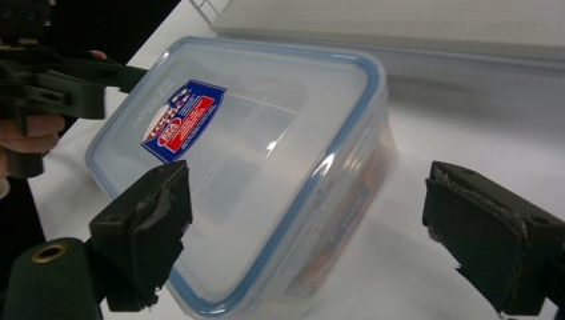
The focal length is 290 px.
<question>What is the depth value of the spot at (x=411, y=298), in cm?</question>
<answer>13.3</answer>
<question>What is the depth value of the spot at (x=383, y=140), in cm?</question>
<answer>17.7</answer>
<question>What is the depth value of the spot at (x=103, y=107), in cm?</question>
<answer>18.9</answer>
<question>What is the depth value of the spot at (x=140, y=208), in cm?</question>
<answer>6.8</answer>
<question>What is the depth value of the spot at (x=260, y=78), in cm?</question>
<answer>14.8</answer>
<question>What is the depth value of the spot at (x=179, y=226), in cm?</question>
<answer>8.2</answer>
